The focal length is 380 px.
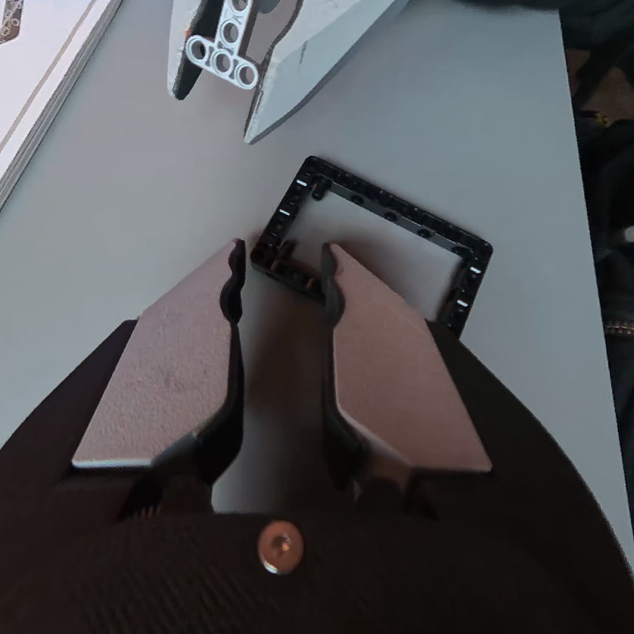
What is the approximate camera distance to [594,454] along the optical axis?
164mm

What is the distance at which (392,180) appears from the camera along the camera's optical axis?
6.77 inches

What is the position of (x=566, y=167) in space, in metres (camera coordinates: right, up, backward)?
(0.118, 0.073, -0.187)

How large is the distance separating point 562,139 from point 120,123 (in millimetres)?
211

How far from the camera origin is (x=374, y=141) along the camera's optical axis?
17.4cm

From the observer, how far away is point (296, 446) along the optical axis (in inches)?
5.78

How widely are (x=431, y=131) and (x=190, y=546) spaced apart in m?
0.189

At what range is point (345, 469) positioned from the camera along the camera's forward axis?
8.0 cm

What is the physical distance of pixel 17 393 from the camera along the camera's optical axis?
0.133m

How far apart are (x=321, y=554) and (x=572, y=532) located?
37 mm

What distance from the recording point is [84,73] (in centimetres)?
15.7

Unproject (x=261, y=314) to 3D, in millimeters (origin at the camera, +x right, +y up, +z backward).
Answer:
(-23, 2, -153)

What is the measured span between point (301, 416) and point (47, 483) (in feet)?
0.317

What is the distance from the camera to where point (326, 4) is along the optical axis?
0.317ft

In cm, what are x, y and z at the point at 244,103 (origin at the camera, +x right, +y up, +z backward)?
(-3.5, 10.1, -16.7)

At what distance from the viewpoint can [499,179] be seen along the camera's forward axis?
0.181 meters
